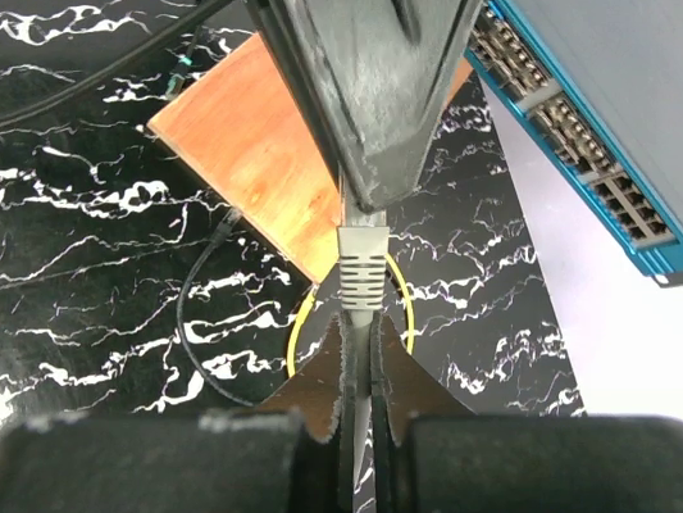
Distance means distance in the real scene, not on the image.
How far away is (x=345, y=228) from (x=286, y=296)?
1.281 feet

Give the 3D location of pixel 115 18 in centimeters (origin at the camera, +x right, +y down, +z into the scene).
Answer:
(-20.6, -21.8, 46.9)

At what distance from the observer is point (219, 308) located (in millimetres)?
472

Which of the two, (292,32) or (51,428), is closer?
(51,428)

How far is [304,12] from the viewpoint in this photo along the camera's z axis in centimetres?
10.1

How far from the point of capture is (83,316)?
413 mm

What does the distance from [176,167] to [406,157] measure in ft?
1.333

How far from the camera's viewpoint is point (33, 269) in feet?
1.314

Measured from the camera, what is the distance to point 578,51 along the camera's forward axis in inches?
11.11

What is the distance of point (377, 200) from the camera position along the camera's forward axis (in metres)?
0.112

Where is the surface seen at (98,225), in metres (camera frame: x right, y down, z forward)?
(-0.204, -0.026, 0.431)

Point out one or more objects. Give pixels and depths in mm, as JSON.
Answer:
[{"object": "bare bench", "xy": [493, 272], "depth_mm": 685}]

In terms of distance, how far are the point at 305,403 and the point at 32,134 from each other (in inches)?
16.97

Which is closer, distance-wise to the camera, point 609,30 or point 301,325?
point 609,30

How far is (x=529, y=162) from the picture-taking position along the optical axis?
717 mm

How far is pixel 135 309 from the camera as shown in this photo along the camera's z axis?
0.434 metres

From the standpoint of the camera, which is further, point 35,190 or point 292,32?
point 35,190

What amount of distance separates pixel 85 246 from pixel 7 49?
17.0 cm
